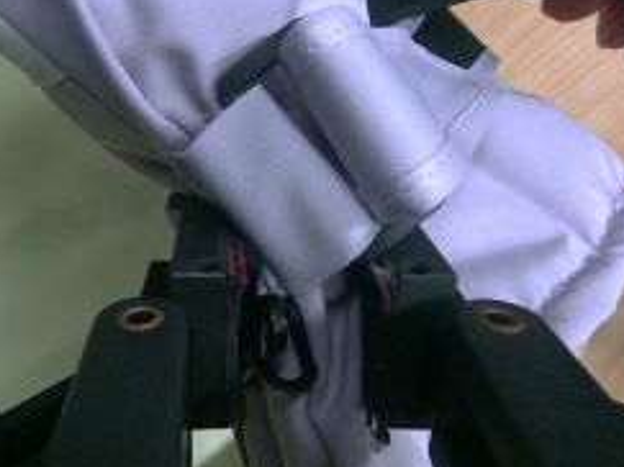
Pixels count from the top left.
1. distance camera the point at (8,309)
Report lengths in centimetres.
19.6 centimetres
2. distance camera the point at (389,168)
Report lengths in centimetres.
8.1 centimetres
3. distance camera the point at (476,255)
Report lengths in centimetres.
10.3 centimetres
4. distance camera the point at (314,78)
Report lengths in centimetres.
8.1 centimetres
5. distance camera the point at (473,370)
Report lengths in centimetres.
6.9 centimetres
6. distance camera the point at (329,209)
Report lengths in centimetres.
8.3 centimetres
